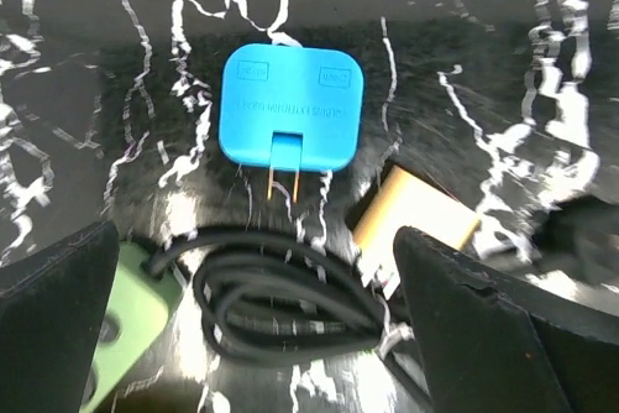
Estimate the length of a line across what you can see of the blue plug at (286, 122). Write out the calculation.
Actual span ≈ 6.4 cm
Opposite edges: (220, 117), (357, 129)
Span in pixels = √((357 - 220)² + (129 - 117)²) = 138 px
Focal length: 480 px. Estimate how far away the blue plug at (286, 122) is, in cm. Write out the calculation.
Depth = focal length × actual span / span in pixels = 480 × 6.4 / 138 = 22.3 cm
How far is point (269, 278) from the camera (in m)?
0.243
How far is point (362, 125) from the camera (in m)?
0.239
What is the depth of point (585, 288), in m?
0.246
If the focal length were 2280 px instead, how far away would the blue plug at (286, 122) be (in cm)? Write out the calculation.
Depth = focal length × actual span / span in pixels = 2280 × 6.4 / 138 = 105.7 cm
